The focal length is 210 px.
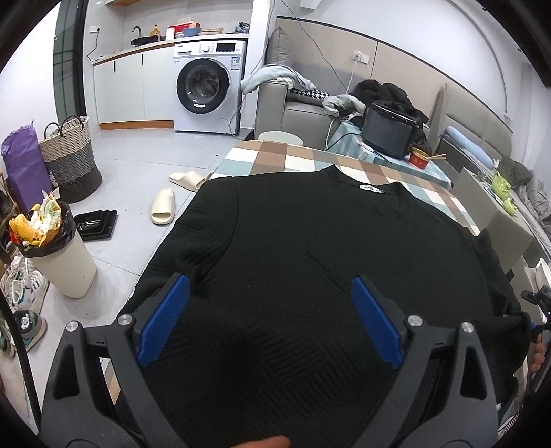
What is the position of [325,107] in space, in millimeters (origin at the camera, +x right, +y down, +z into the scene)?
(406, -771, 1316)

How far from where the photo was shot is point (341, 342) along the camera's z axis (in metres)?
0.155

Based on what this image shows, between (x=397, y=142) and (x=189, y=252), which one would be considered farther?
(x=397, y=142)

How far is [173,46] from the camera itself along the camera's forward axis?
4.150 ft

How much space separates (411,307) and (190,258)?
253 millimetres

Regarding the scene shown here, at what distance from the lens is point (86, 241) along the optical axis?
73.7 centimetres

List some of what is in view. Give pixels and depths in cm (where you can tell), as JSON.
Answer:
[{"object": "black cooker pot", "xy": [388, 133], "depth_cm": 80.7}, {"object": "cream waste bin", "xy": [65, 265]}, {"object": "grey tiled floor", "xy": [131, 179], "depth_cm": 114.2}]

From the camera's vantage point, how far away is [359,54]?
1.621m

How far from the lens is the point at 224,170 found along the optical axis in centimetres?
39.9

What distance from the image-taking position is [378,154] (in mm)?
854

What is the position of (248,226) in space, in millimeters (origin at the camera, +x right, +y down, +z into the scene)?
(-23, 12, 256)

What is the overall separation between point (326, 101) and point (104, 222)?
156.6cm

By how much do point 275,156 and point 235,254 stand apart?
0.305 metres

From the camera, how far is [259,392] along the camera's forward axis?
112mm

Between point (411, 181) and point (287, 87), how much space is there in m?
1.171

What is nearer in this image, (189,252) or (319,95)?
(189,252)

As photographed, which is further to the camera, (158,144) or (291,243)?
(158,144)

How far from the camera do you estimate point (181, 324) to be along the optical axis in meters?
0.148
